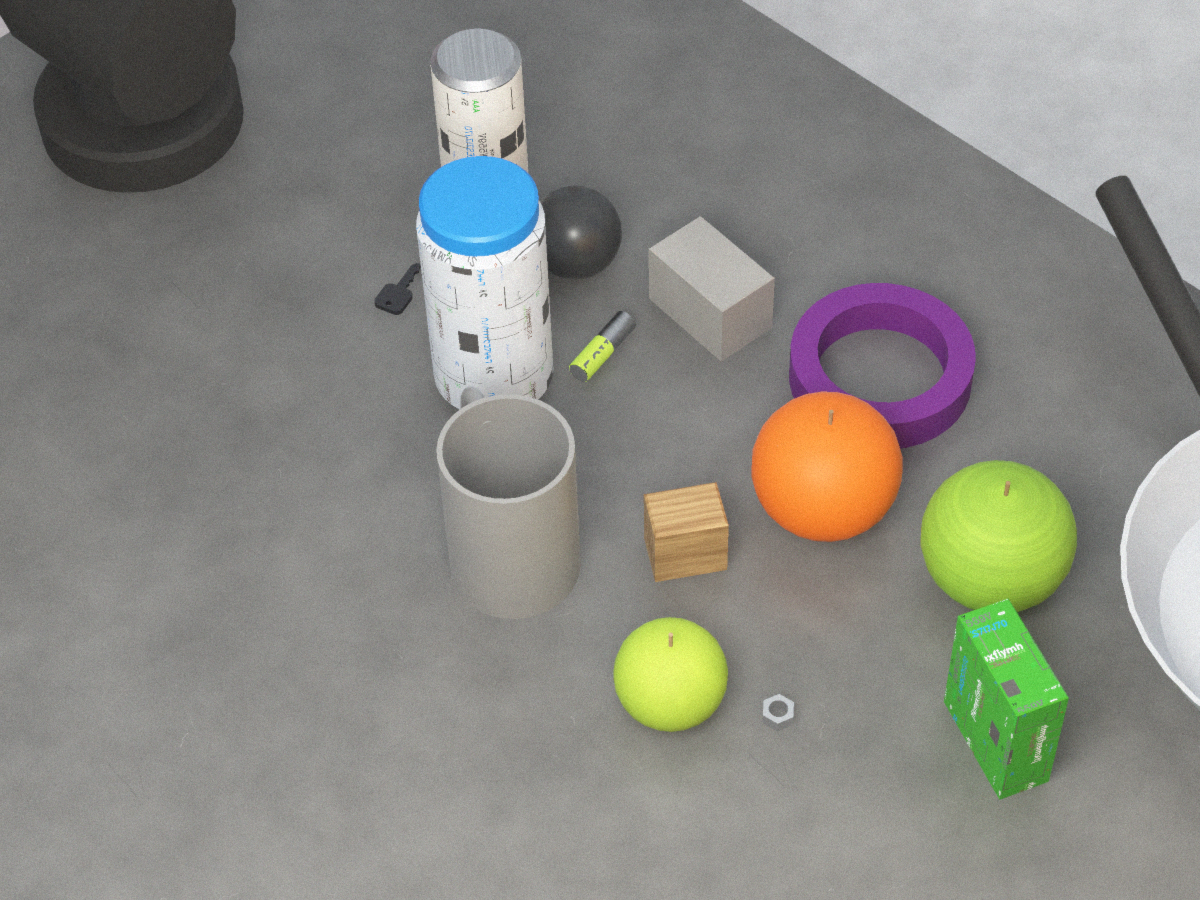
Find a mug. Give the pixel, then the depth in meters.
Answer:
(510, 535), 1.293 meters

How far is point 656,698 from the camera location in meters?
1.270

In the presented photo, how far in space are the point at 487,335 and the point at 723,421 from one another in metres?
0.155

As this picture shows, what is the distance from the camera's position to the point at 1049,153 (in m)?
2.406

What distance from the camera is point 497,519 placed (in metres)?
1.282

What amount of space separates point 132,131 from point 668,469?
1.360 ft

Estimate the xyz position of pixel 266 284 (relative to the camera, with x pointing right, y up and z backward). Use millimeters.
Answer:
(-205, 101, -1510)

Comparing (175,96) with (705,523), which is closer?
(705,523)

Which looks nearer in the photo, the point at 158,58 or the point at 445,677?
the point at 445,677

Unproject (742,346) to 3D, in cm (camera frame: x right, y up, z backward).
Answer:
(8.5, 6.2, -146.9)

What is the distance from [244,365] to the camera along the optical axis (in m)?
1.470

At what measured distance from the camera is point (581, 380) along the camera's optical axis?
1455 mm

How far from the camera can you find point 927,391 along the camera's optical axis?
1.416 metres

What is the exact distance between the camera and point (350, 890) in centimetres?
125.4

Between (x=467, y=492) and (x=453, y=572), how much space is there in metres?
0.094

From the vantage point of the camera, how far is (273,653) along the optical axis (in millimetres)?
1344

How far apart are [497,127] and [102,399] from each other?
0.284 metres

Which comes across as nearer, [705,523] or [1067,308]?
[705,523]
